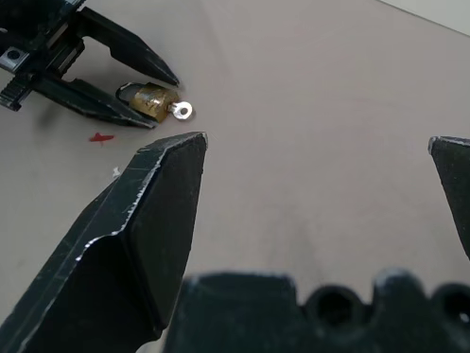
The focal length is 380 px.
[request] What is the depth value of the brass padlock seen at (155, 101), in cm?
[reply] Approx. 22.8 cm.
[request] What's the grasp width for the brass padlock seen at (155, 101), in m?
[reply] Approx. 0.020 m.
